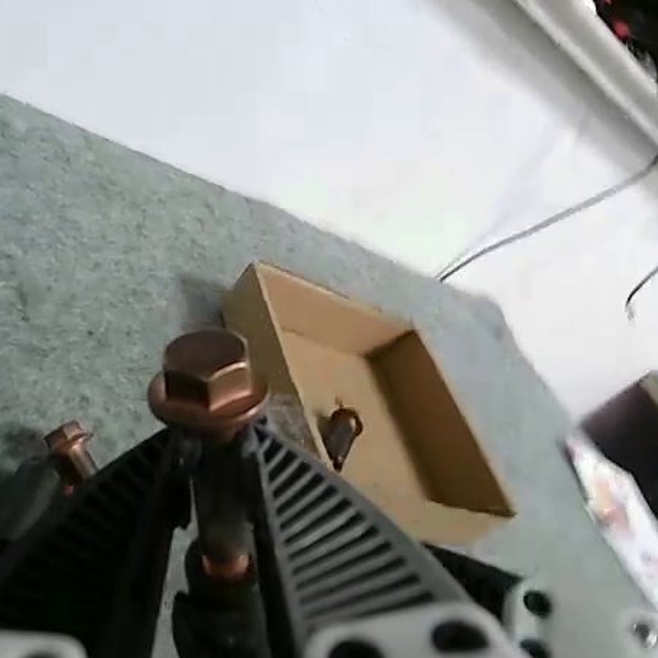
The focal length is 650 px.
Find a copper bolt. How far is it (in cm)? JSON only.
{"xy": [207, 391], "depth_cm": 10.8}
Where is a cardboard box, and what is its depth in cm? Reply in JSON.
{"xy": [326, 347], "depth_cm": 44.8}
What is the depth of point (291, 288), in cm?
39.7
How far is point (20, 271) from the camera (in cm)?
30.3
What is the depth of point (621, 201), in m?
0.644
